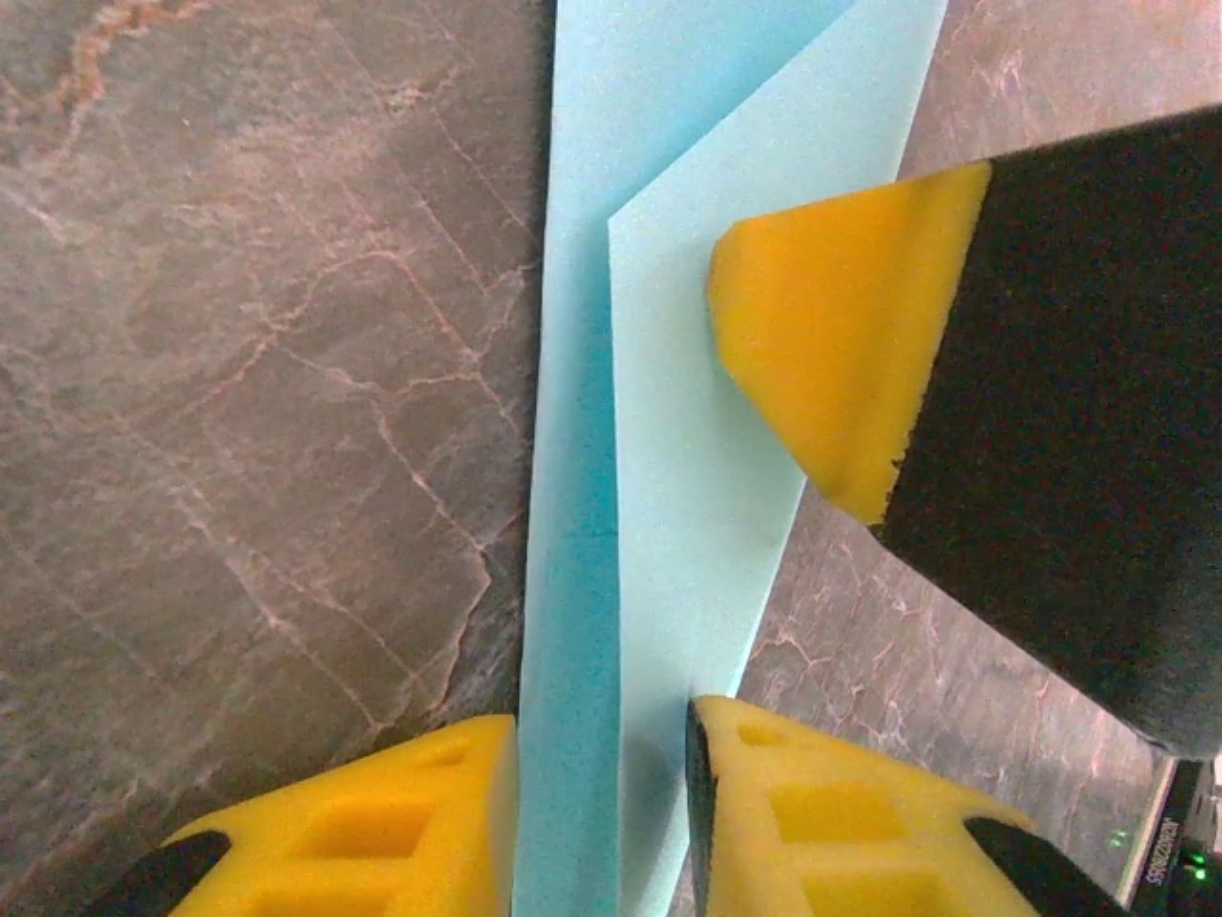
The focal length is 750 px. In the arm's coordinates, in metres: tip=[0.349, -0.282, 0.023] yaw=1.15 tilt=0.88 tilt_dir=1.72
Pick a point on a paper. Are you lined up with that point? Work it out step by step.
Paper: at (652, 75)
Going straight down, the gripper lands at: (562, 719)
Offset right in the image ~ 0.014 m
Offset up in the image ~ 0.088 m
Image right, in the arm's axes = (cos(yaw), sin(yaw)) = (cos(1.15), sin(1.15)) = (0.408, 0.913)
Image up, in the arm's axes = (-sin(yaw), cos(yaw)) = (-0.913, 0.408)
Move = offset right * image right + offset up * image up = 0.014 * (0.408, 0.913) + 0.088 * (-0.913, 0.408) = (-0.075, 0.049) m
Goal = tip + move = (0.349, -0.282) + (-0.075, 0.049) = (0.274, -0.233) m
Distance to move = sqrt((-0.075)**2 + 0.049**2) = 0.090 m
Lined up (within 0.02 m)? 0.090 >= 0.02, so no
